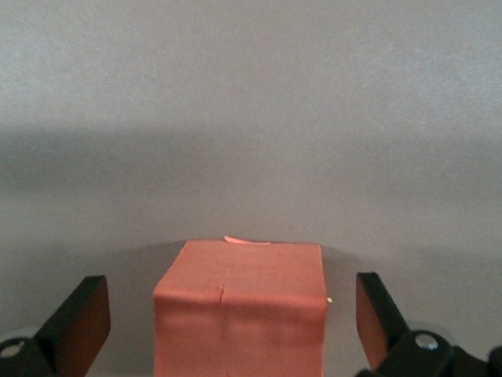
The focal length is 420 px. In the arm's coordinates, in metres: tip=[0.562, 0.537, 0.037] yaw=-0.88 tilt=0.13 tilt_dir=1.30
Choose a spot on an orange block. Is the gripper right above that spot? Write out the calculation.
Orange block: pixel (239, 311)
Going straight down, the gripper lands at: (233, 280)
Offset right in the picture ≈ 0.005 m
Offset up in the picture ≈ -0.003 m
Picture right, in the arm's axes = (cos(yaw), sin(yaw)) = (cos(-0.88), sin(-0.88)) = (0.637, -0.771)
Picture up, in the arm's axes = (-sin(yaw), cos(yaw)) = (0.771, 0.637)
Move = offset right · picture right + offset up · picture up = 0.005 · (0.637, -0.771) + (-0.003) · (0.771, 0.637) = (0.001, -0.006) m
Target = tip + move = (0.562, 0.537) + (0.001, -0.006) = (0.563, 0.531) m
Length of the move = √(0.001² + (-0.006)²) = 0.006 m
Lined up (within 0.02 m)? 0.006 < 0.02, so yes
